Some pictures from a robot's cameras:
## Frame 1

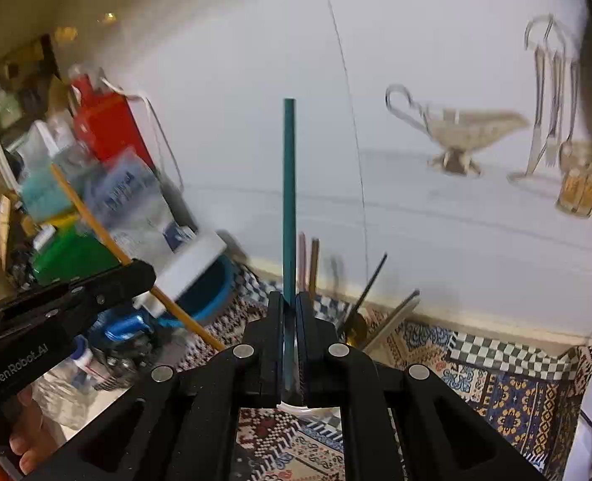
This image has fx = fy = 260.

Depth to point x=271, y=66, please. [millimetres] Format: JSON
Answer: {"estimate_mm": 220}
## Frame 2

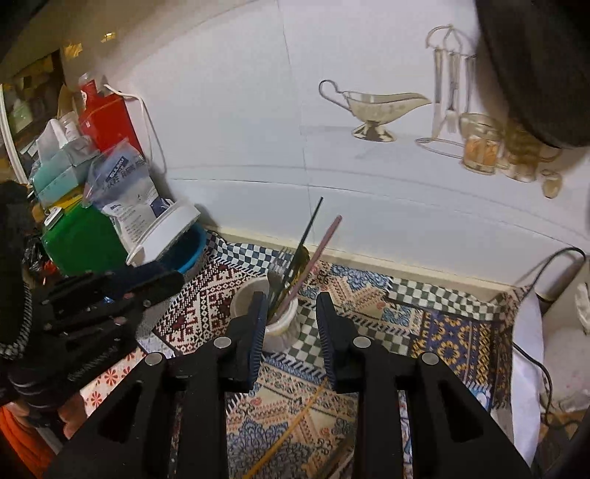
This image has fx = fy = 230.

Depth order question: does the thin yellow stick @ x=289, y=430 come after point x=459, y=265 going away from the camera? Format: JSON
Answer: {"estimate": false}
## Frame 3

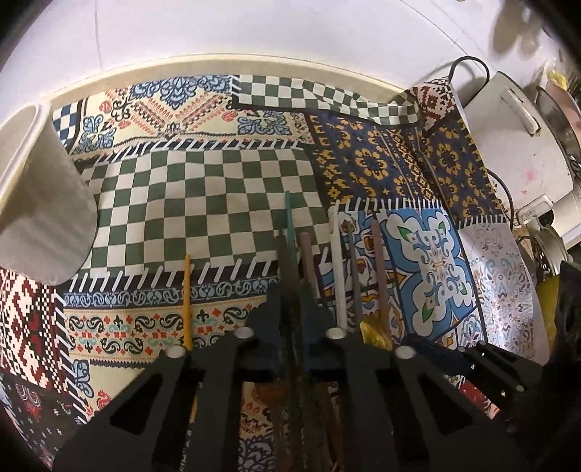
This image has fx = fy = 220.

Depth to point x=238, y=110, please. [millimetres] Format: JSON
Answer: {"estimate_mm": 192}
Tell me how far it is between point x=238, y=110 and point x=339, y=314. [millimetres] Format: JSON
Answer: {"estimate_mm": 202}
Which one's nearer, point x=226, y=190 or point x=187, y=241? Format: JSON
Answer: {"estimate": "point x=187, y=241"}
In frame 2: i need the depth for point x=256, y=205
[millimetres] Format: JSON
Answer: {"estimate_mm": 420}
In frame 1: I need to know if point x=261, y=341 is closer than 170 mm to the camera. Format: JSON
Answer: {"estimate": true}
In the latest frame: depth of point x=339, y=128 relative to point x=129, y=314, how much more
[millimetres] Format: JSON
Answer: {"estimate_mm": 119}
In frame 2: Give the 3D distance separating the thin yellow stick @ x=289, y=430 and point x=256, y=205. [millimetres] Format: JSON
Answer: {"estimate_mm": 383}
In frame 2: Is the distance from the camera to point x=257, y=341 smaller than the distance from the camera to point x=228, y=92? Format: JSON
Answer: {"estimate": true}
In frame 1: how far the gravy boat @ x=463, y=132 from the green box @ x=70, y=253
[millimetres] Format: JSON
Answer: {"estimate_mm": 570}
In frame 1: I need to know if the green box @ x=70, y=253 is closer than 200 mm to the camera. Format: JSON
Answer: {"estimate": false}
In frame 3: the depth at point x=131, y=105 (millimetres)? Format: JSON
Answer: {"estimate_mm": 150}
